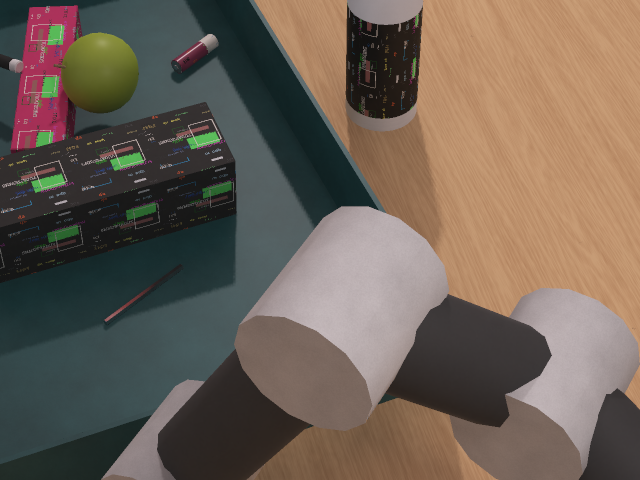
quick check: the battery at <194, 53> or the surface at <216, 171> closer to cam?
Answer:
The surface at <216, 171>
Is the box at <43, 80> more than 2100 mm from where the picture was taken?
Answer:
Nope
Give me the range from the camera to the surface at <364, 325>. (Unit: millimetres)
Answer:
Approx. 655 mm
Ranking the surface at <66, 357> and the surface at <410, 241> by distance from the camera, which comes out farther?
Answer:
The surface at <66, 357>
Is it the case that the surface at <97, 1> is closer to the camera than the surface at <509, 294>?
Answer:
Nope
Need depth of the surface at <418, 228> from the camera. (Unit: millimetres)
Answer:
Approx. 1198 mm
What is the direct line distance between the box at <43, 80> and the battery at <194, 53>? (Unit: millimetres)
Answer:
Approx. 146 mm
